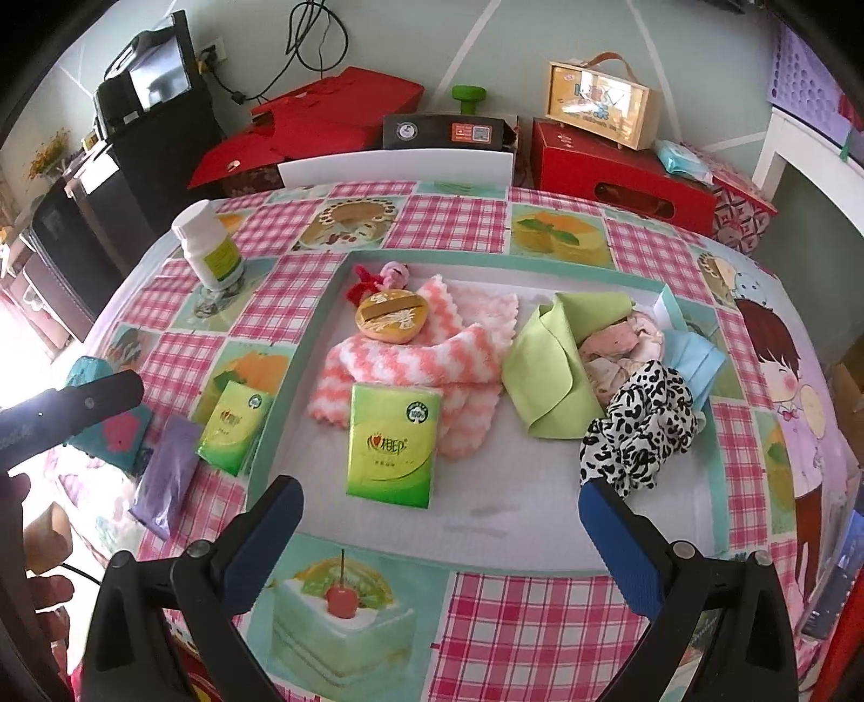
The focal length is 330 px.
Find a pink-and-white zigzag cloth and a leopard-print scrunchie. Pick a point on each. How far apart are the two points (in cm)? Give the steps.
Pink-and-white zigzag cloth: at (457, 352), depth ≈ 19.3 cm
Leopard-print scrunchie: at (649, 423), depth ≈ 15.2 cm
Gap in the image plane ≈ 11.0 cm
Depth gap = 19.3 - 15.2 = 4.1 cm
Total distance = √(gap in the image plane² + depth gap²) = √(11.0² + 4.1²) = 11.7 cm
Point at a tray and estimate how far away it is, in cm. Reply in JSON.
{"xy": [502, 510], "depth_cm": 18.1}
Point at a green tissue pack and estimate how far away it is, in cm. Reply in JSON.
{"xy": [241, 410], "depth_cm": 20.2}
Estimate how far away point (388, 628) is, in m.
0.148
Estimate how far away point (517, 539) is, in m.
0.171
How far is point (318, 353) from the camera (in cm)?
23.9
